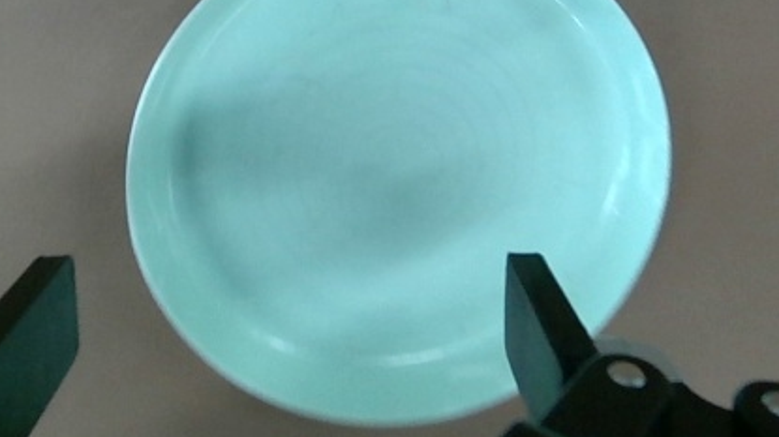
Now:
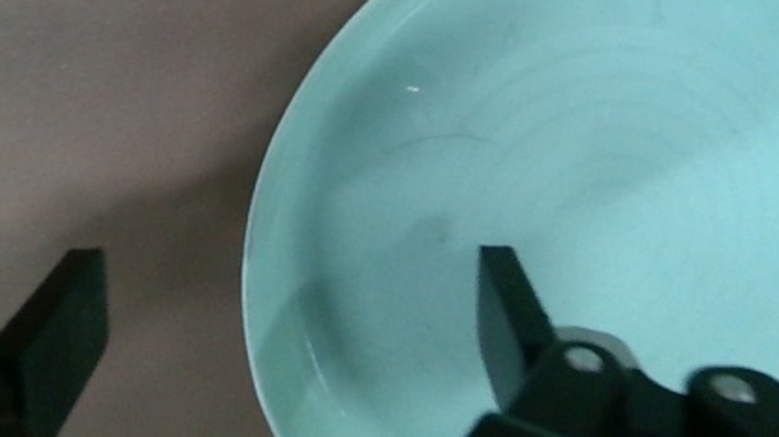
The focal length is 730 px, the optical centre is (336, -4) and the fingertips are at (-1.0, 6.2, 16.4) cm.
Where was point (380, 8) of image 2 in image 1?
out of view
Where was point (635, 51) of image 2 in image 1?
[428, 30]
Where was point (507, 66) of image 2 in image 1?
[334, 32]
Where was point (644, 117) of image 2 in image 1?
[432, 77]
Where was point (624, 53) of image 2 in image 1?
[420, 30]
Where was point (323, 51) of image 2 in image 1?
[195, 7]
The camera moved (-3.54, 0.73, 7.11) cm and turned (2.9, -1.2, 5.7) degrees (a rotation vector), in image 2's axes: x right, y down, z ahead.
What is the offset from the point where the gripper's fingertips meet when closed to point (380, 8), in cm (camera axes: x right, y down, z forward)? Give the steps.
Match in image 1: out of view, so can't triangulate
Estimated depth: about 16.7 cm
Right of the camera = (x - centre x) * depth / focal length = (380 - 336) * 16.7 / 730 = 1.0 cm
Down from the camera = (y - centre y) * depth / focal length = (8 - (-4)) * 16.7 / 730 = 0.3 cm
From the fingertips = (right, down, depth) - fingertips = (1.0, 0.3, 16.7) - (-1.0, 6.2, 16.4) = (2.0, -5.9, 0.3) cm
If I closed now, would that point be between the fingertips? no
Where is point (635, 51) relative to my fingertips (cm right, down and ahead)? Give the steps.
Match in image 1: (428, 30)
Lens distortion: small
With the camera's turn undone = (428, 30) rotated by (-2.9, 1.2, -5.7) degrees = (449, 57)
Parallax in x = 449 - 635 = -186 px
Pixels from centre = 449 - 336 = 113 px
Depth = (focal length * move right - pixels from centre * move ahead) / parallax = (730 * (-3.54) - 113 * 7.11) / (-186) = (-2584.2 - 803.43) / (-186) = -3387.63 / (-186) = 18.2 cm
Right of the camera = (x - centre x) * depth / focal length = (635 - 336) * 18.2 / 730 = 7.5 cm
Down from the camera = (y - centre y) * depth / focal length = (51 - (-4)) * 18.2 / 730 = 1.4 cm
From the fingertips = (right, down, depth) - fingertips = (7.5, 1.4, 18.2) - (-1.0, 6.2, 16.4) = (8.5, -4.8, 1.8) cm
If I closed now, would that point be between the fingertips? no
